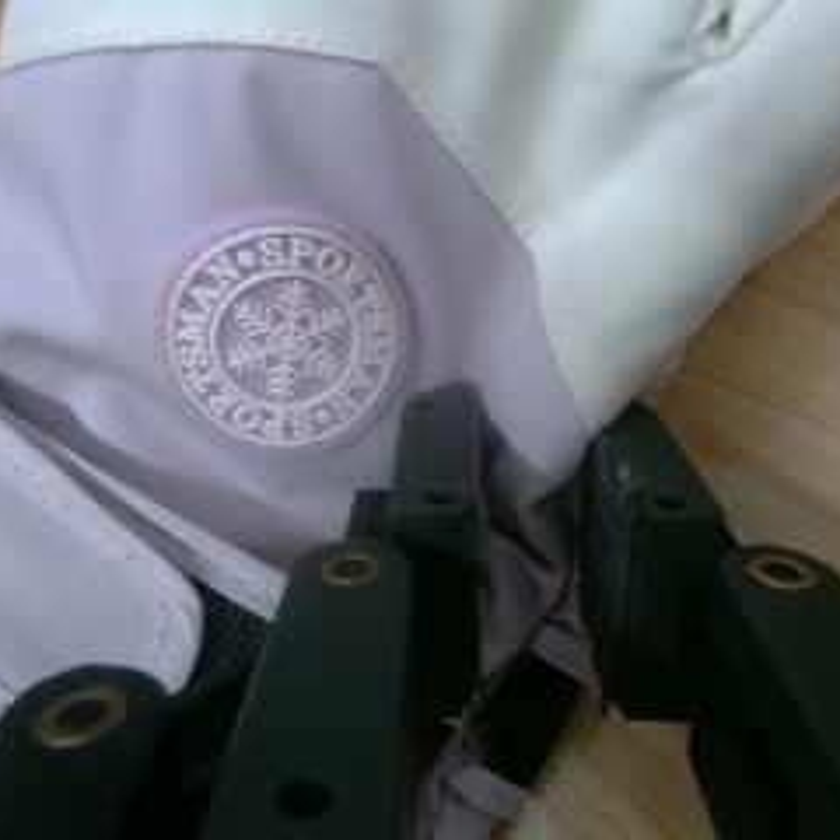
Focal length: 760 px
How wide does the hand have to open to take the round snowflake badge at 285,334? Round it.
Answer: 3 centimetres
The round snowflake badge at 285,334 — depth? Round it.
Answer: 9 centimetres
